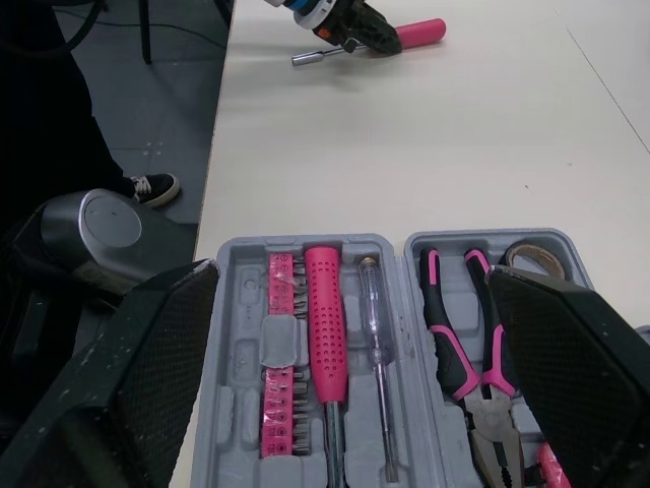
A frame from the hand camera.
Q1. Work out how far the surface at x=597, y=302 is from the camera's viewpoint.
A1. The camera sees the surface at x=597, y=302 at a depth of 6.9 cm.

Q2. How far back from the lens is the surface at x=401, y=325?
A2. Along the camera's viewing axis, the surface at x=401, y=325 is 24.1 cm out.

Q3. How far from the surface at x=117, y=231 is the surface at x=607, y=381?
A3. The direct distance between the surface at x=607, y=381 and the surface at x=117, y=231 works out to 39.6 cm.

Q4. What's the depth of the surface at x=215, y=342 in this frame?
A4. The surface at x=215, y=342 appears at a camera distance of 24.2 cm.

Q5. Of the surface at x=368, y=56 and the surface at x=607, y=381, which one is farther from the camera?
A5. Of the surface at x=607, y=381 and the surface at x=368, y=56, the one sitting further away is the surface at x=368, y=56.

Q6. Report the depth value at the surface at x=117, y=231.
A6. From the look of it, the surface at x=117, y=231 is 37.2 cm from the camera.

